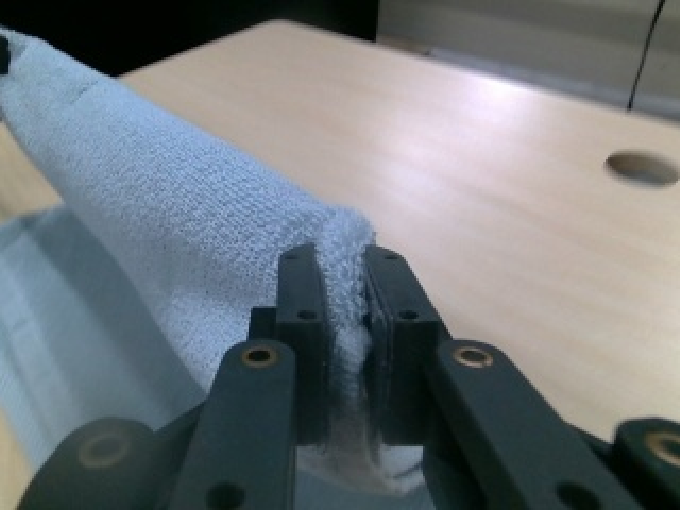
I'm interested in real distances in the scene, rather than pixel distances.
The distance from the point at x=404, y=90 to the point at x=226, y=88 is 208 mm.
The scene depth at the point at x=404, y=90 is 503 mm.
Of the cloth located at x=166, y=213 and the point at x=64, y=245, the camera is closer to the cloth located at x=166, y=213.
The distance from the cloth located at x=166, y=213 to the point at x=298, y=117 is 336 mm.
